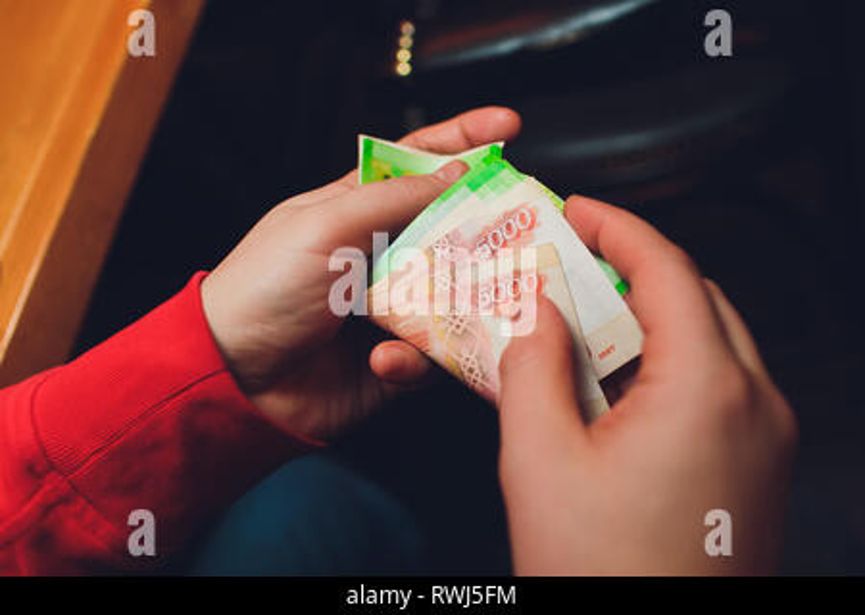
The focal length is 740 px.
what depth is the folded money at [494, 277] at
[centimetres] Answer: The camera is 24 centimetres from the folded money at [494, 277].
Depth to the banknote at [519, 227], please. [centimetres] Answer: Roughly 24 centimetres from the viewpoint.
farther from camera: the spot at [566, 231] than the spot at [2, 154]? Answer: Nope.
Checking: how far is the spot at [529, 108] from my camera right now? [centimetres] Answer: Looks like 33 centimetres.
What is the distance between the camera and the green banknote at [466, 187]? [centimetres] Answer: Roughly 25 centimetres from the viewpoint.
